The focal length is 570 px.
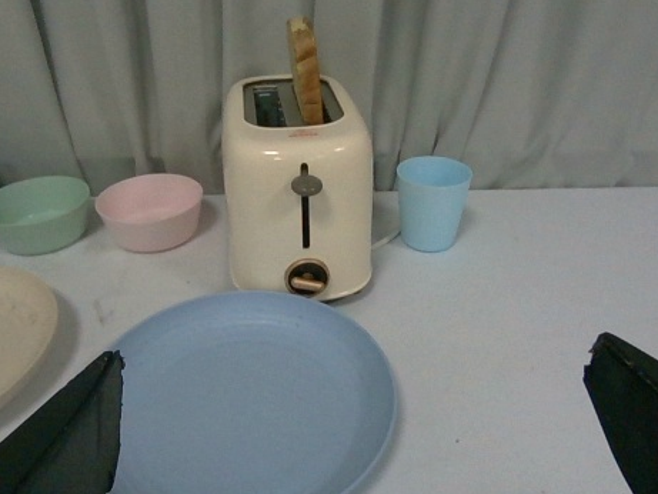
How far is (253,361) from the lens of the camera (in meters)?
0.46

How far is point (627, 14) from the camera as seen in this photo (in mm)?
613

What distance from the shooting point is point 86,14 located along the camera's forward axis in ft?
1.87

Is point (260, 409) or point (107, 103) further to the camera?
point (107, 103)

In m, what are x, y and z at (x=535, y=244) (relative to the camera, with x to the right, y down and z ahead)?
(0.224, -0.003, 0.635)

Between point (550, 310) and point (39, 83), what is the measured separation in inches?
22.94

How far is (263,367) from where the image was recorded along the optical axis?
0.46m

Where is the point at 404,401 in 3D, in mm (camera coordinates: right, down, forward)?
(56, 116, 438)

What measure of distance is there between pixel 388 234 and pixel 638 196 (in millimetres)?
335

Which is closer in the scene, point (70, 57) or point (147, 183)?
point (70, 57)

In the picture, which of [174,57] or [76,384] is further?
[174,57]

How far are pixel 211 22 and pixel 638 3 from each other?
1.468 ft

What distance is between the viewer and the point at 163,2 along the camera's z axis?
21.93 inches

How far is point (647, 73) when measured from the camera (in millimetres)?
650

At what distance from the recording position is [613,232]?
658mm

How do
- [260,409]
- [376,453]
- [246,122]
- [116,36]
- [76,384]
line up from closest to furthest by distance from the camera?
[76,384], [376,453], [260,409], [246,122], [116,36]

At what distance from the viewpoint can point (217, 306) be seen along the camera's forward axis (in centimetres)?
49.6

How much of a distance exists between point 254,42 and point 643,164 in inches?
19.83

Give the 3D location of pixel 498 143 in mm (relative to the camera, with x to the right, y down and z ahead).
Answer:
(202, -125, 694)

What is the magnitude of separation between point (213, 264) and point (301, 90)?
0.668ft

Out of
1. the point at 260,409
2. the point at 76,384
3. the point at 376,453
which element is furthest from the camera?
the point at 260,409

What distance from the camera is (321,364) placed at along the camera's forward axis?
461 millimetres

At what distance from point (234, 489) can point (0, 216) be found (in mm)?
443
